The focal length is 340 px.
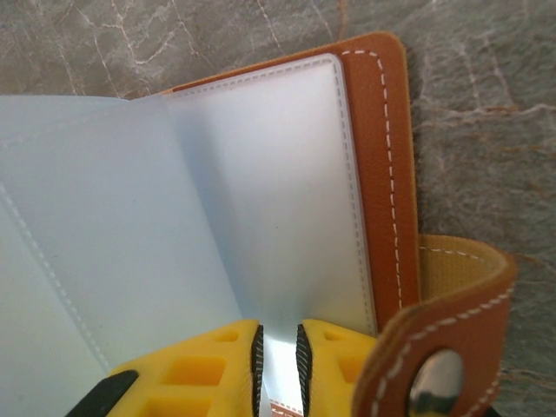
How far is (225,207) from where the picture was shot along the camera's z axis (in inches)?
3.82

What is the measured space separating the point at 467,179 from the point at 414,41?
0.03 meters

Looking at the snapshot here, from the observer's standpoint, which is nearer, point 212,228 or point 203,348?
point 203,348

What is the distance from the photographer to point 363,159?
0.08 meters

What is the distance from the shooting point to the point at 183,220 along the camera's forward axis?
3.88 inches

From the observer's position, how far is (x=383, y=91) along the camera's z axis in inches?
2.75

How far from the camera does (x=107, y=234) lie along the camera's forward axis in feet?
0.28

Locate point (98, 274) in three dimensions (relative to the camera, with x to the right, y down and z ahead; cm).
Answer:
(-4.5, 1.7, 8.4)

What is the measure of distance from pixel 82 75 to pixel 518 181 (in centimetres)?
13.4

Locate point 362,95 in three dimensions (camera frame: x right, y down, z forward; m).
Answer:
(0.017, -0.023, 0.072)

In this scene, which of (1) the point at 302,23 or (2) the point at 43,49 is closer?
(1) the point at 302,23

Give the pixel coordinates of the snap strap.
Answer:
(452, 330)

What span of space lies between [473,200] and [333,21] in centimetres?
4.7

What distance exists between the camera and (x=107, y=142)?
0.281 feet

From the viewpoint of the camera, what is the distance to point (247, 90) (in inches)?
3.25

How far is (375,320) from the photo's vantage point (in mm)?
86

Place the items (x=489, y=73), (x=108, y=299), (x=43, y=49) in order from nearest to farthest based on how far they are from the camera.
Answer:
(x=489, y=73)
(x=108, y=299)
(x=43, y=49)

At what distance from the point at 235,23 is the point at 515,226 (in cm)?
7.6
